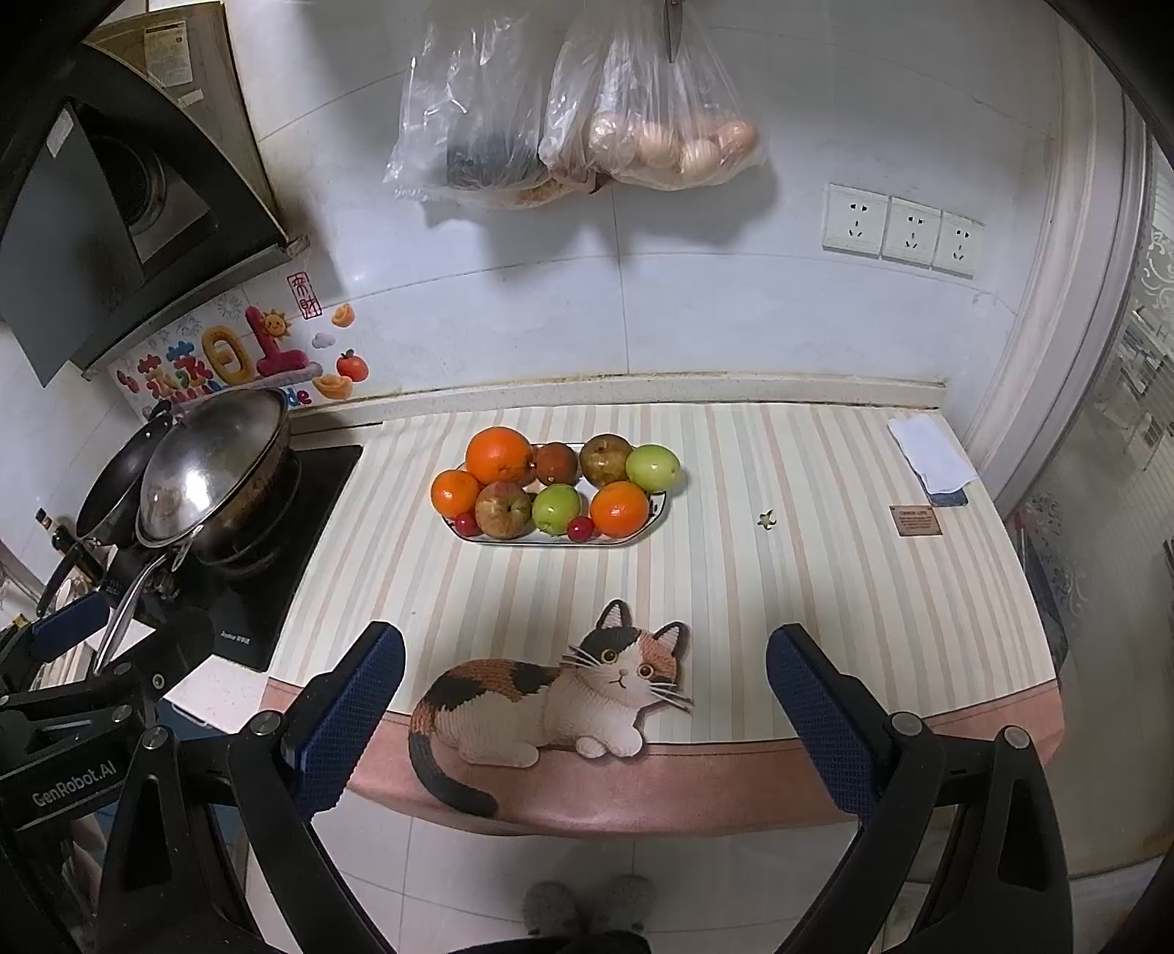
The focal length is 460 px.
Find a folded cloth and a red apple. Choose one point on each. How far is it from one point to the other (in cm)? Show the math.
Folded cloth: at (930, 453), depth ~ 50.9 cm
Red apple: at (503, 511), depth ~ 48.9 cm
Difference across the image ~ 59.2 cm
Depth difference = 50.9 - 48.9 = 2.0 cm
Distance = sqrt(difference across the image**2 + depth difference**2) = sqrt(59.2**2 + 2.0**2) = 59.2 cm
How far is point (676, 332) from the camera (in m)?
0.590
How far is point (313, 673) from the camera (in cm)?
44.4
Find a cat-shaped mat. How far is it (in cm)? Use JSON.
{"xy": [558, 698], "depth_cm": 40.7}
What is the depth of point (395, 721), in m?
0.402
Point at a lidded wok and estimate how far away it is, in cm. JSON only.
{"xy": [213, 470], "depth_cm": 45.2}
